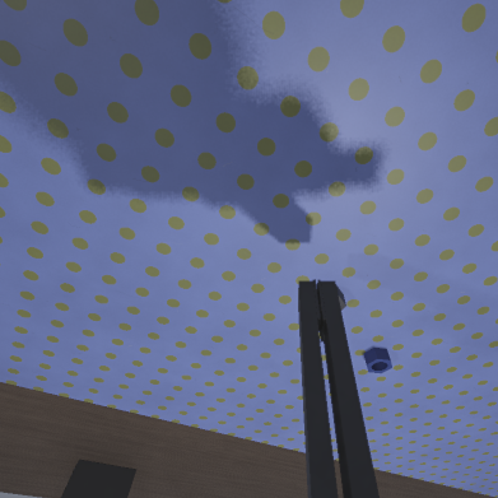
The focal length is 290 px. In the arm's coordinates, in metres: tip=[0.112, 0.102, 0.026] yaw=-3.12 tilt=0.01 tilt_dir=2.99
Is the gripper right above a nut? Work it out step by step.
Nut: at (375, 357)
Spot straight below the gripper: (309, 245)
Offset right in the image ≈ 0.055 m
Offset up in the image ≈ -0.106 m
Image right, in the arm's axes = (cos(yaw), sin(yaw)) = (cos(-3.12), sin(-3.12)) = (-1.000, -0.022)
Image up, in the arm's axes = (-sin(yaw), cos(yaw)) = (0.022, -1.000)
Move = offset right × image right + offset up × image up = 0.055 × (-1.000, -0.022) + (-0.106) × (0.022, -1.000) = (-0.057, 0.105) m
New position = tip + move = (0.112, 0.102) + (-0.057, 0.105) = (0.055, 0.207) m
Distance to move = √((-0.057)² + 0.105²) = 0.119 m
Lined up (within 0.02 m)? 0.119 ≥ 0.02, so no
